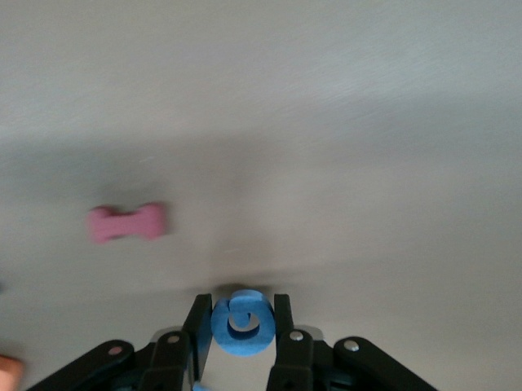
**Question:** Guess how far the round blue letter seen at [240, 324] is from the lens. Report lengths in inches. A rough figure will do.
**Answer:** 6 inches

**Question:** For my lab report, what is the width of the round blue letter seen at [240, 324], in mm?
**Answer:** 31 millimeters

